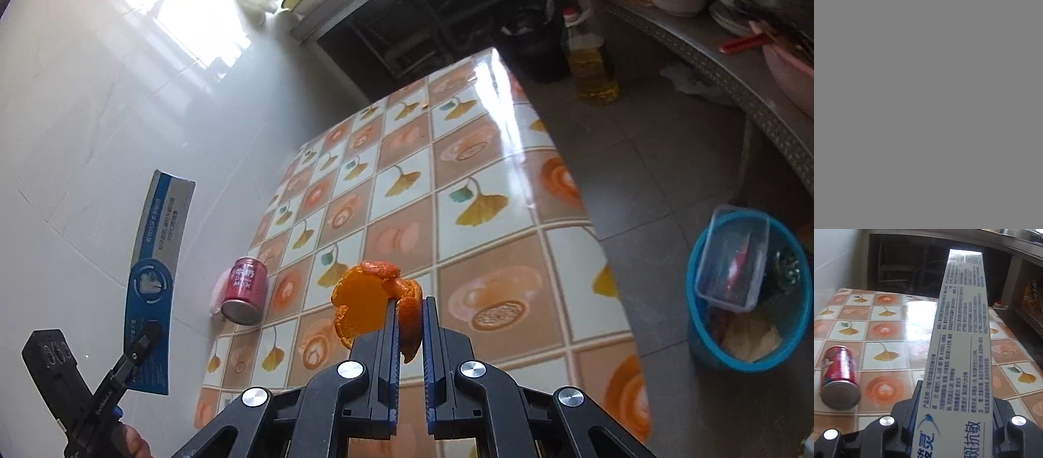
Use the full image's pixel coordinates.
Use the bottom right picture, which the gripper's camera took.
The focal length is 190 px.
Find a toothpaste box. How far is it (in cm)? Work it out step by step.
Position in the image: (959, 368)
Endpoints: (925, 369), (991, 376)
Span in pixels = √((991 - 925)² + (376 - 369)²) = 66 px
Real span ≈ 3.4 cm
Distance from the camera = focal length · real span / span in pixels = 190 · 3.4 / 66 = 9.8 cm
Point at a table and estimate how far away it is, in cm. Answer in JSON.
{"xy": [876, 331], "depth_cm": 45.7}
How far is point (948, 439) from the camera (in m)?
0.071
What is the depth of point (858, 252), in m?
0.916
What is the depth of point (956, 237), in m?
1.097
